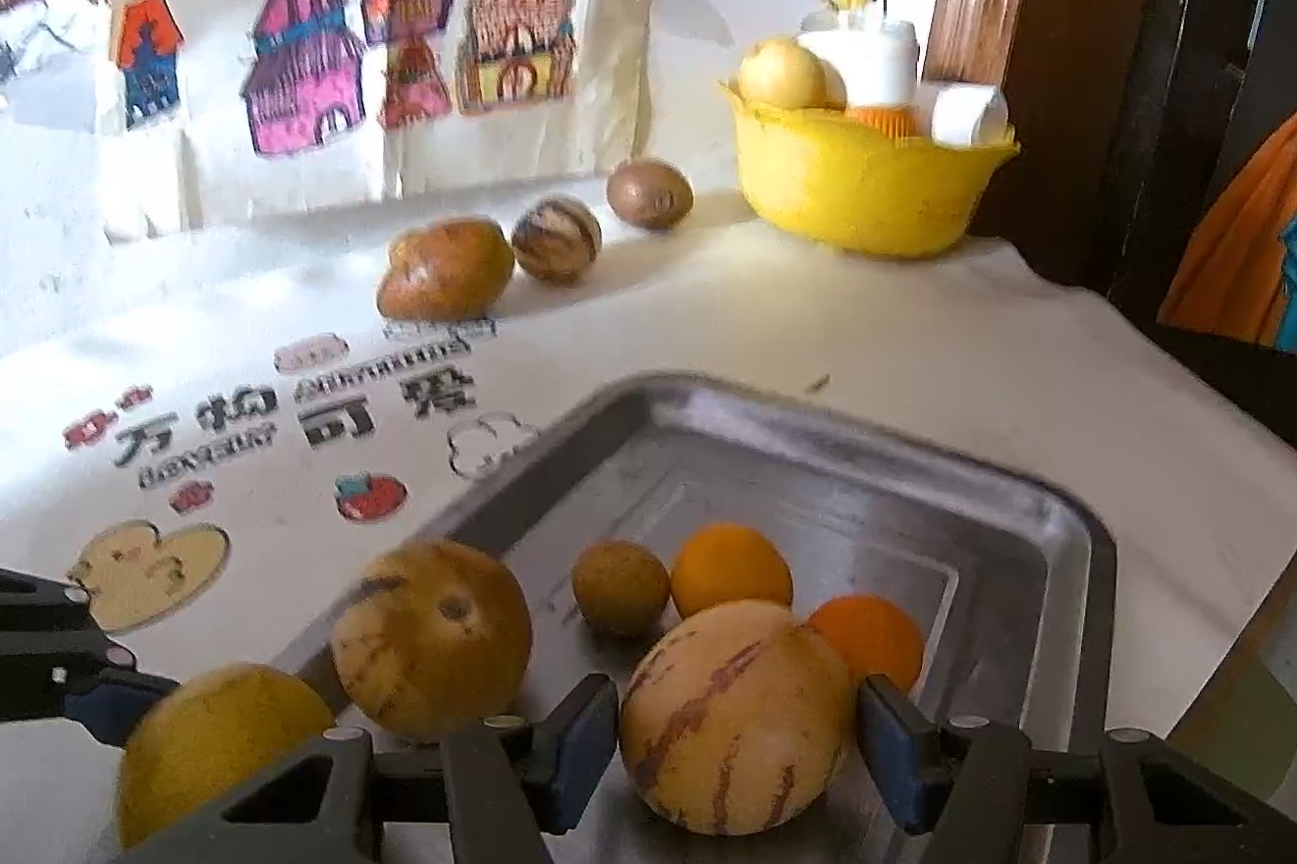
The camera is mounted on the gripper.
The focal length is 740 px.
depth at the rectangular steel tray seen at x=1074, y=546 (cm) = 24.0
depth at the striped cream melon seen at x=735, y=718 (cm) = 13.8
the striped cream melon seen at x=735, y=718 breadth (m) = 0.052
